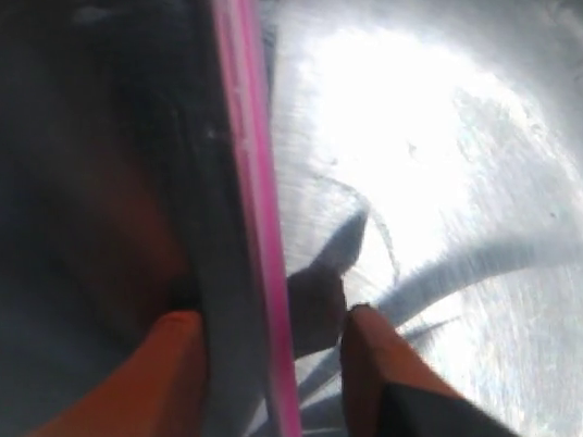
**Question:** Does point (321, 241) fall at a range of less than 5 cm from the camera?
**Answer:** no

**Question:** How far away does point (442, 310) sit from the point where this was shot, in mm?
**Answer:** 122 mm

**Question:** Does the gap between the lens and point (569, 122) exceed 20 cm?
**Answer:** no

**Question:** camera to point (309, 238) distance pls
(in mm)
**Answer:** 108 mm

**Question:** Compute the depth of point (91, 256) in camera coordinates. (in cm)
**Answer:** 9.7 cm

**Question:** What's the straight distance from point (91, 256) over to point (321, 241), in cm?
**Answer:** 4.4 cm

